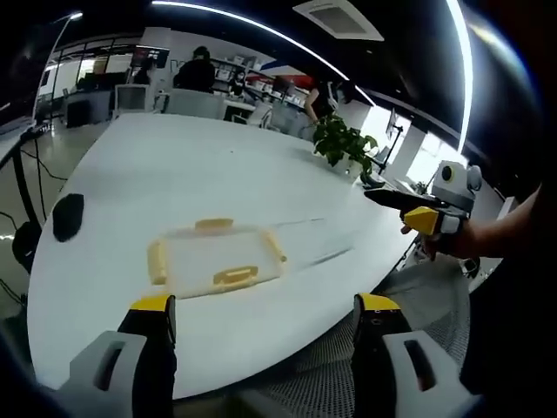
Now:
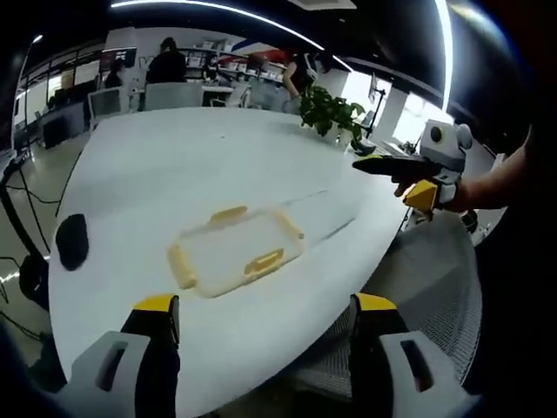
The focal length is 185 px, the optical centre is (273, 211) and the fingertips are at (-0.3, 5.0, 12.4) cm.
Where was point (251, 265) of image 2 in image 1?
[220, 275]
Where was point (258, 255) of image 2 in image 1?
[230, 268]
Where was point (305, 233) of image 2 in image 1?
[288, 257]
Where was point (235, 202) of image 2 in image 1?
[223, 214]
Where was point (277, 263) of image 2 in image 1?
[250, 280]
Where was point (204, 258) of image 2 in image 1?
[180, 260]
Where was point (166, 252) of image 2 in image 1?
[147, 246]
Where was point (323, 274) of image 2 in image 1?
[299, 300]
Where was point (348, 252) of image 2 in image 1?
[335, 282]
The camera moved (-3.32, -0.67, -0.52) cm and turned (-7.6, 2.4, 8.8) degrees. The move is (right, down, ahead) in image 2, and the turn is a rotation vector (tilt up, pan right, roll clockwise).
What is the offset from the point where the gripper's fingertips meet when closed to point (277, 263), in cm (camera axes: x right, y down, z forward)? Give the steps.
Match in image 1: (250, 280)
Lens distortion: small
Corrected for the turn = (250, 280) rotated by (7.6, -2.4, -8.8) degrees = (252, 257)
Shift in x = 252 - 277 = -25 px
Pixels from centre = 252 - 273 = -21 px
Depth = (focal length * move right - pixels from centre * move ahead) / shift = (185 * (-3.32) - (-21) * (-0.52)) / (-25) = (-614.2 - 10.92) / (-25) = -625.12 / (-25) = 25.0 cm
Right of the camera: about 0.5 cm
Down from the camera: about 7.2 cm
From the fingertips = (right, down, depth) - fingertips = (0.5, 7.2, 25.0) - (-0.3, 5.0, 12.4) = (0.8, 2.2, 12.6) cm
Would closing now pinch that exact spot? no
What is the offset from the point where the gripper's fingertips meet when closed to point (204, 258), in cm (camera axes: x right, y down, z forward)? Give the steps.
Match in image 1: (180, 260)
Lens distortion: too large to triangulate
Estimated depth: about 23.1 cm
Right of the camera: about -9.3 cm
Down from the camera: about 6.3 cm
From the fingertips = (right, down, depth) - fingertips = (-9.3, 6.3, 23.1) - (-0.3, 5.0, 12.4) = (-9.0, 1.3, 10.7) cm
Would closing now pinch that exact spot? no
